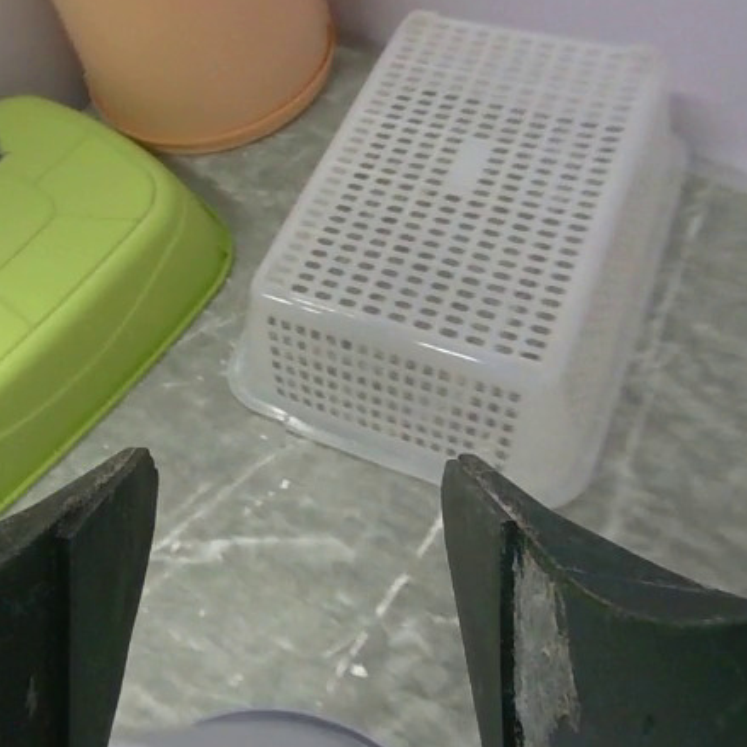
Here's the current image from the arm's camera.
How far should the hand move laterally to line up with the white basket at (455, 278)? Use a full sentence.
The arm's lateral step to align the jaws with the white basket at (455, 278) is 8 centimetres to the right.

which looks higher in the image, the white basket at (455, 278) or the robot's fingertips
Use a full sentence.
In the image, the white basket at (455, 278) appears higher than the robot's fingertips.

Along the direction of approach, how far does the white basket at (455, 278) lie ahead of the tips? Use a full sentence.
The approach-axis offset between the TCP and the white basket at (455, 278) is 25 centimetres.

